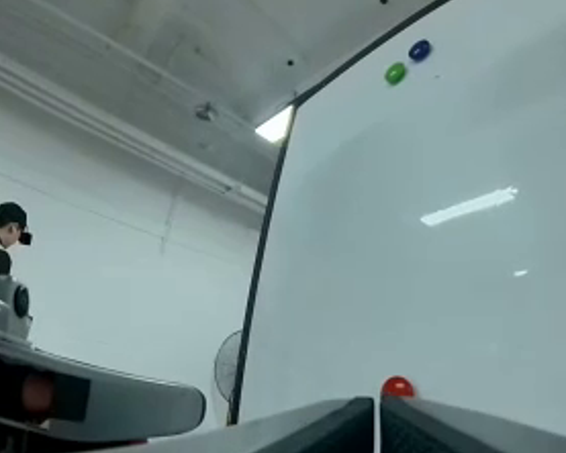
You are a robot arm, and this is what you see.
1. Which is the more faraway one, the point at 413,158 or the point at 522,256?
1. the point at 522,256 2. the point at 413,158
2. the point at 413,158
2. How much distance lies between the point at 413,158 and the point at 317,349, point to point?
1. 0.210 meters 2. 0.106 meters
1. 0.210 meters
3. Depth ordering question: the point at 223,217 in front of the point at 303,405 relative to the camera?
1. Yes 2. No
2. No
